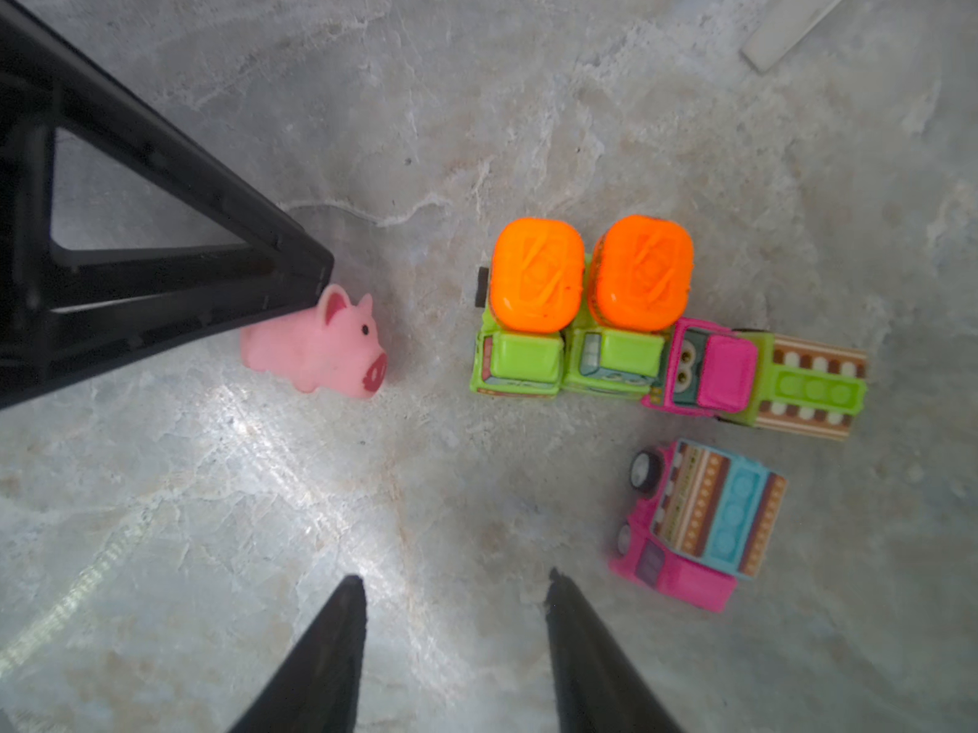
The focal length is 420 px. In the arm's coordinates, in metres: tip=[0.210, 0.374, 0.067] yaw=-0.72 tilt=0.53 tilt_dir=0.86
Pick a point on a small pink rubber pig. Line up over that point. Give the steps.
Small pink rubber pig: pixel (317, 346)
Spot straight below the gripper: (452, 525)
Offset right in the picture ≈ -0.038 m
Offset up in the picture ≈ 0.057 m
Picture right, in the arm's axes = (cos(yaw), sin(yaw)) = (cos(-0.72), sin(-0.72)) = (0.752, -0.659)
Picture up, in the arm's axes = (-sin(yaw), cos(yaw)) = (0.659, 0.752)
Move = offset right · picture right + offset up · picture up = -0.038 · (0.752, -0.659) + 0.057 · (0.659, 0.752) = (0.009, 0.068) m
New position = tip + move = (0.210, 0.374) + (0.009, 0.068) = (0.219, 0.442) m
Length of the move = √(0.009² + 0.068²) = 0.069 m
Lined up to begin with (within 0.02 m)? 0.069 ≥ 0.02, so no
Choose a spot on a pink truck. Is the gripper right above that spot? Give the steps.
Pink truck: pixel (695, 534)
Spot straight below the gripper: (452, 525)
Offset right in the picture ≈ 0.067 m
Offset up in the picture ≈ 0.007 m, ignoring height (the point only appears below the landing spot because of the viewpoint)
Picture right, in the arm's axes = (cos(yaw), sin(yaw)) = (cos(-0.72), sin(-0.72)) = (0.752, -0.659)
Picture up, in the arm's axes = (-sin(yaw), cos(yaw)) = (0.659, 0.752)
Move = offset right · picture right + offset up · picture up = 0.067 · (0.752, -0.659) + 0.007 · (0.659, 0.752) = (0.055, -0.039) m
New position = tip + move = (0.210, 0.374) + (0.055, -0.039) = (0.265, 0.335) m
Length of the move = √(0.055² + (-0.039)²) = 0.067 m
Lined up (within 0.02 m)? 0.067 ≥ 0.02, so no
